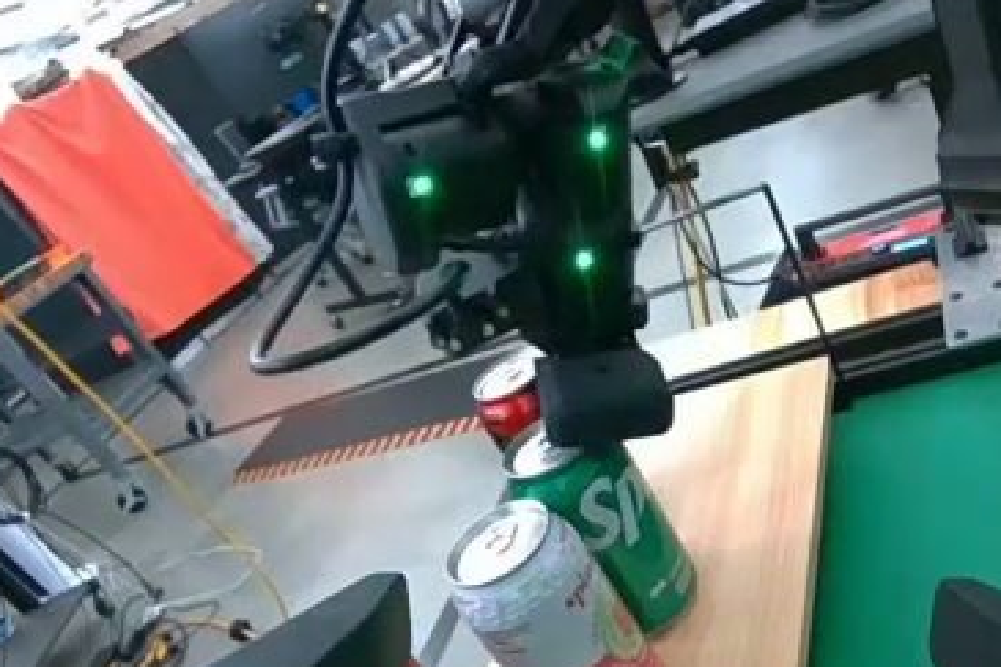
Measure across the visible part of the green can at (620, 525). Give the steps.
True size: about 12.9 cm
Opposite edges: (528, 430), (692, 600)
Size in the image = sqrt((692 - 528)^2 + (600 - 430)^2) = 236 px
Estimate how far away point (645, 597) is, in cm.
47.2
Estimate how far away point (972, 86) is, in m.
0.51
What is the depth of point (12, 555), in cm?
315.1
